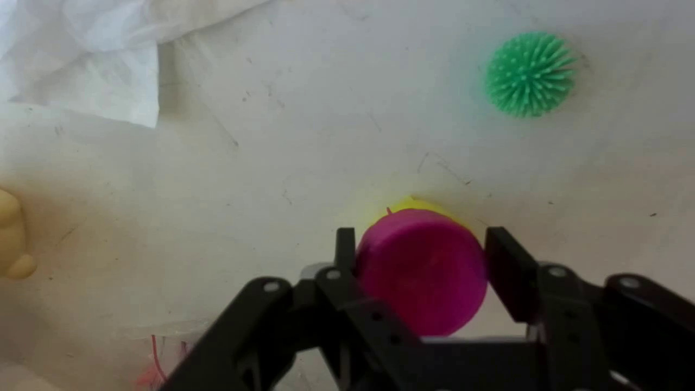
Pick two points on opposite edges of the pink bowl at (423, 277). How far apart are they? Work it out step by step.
Physical size: about 6.3 cm
Endpoints: (372, 224), (477, 311)
Size in the image = sqrt((477 - 372)^2 + (311 - 224)^2) = 136 px
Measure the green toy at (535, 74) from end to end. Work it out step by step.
Physical size: about 4.0 cm
Endpoints: (485, 67), (573, 80)
Size in the image = sqrt((573 - 485)^2 + (80 - 67)^2) = 89 px
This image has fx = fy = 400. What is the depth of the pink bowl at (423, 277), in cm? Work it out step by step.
Depth = focal length * physical size / size in the image = 400 * 6.3 / 136 = 18.5 cm
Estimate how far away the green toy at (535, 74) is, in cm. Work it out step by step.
Depth = focal length * physical size / size in the image = 400 * 4.0 / 89 = 18.0 cm
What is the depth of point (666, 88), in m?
0.215
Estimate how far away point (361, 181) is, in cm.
21.8
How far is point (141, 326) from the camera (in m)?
0.243
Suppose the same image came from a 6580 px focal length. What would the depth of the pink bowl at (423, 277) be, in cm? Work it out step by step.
Depth = focal length * physical size / size in the image = 6580 * 6.3 / 136 = 304.8 cm
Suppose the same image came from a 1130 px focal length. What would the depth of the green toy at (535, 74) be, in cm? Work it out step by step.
Depth = focal length * physical size / size in the image = 1130 * 4.0 / 89 = 50.8 cm
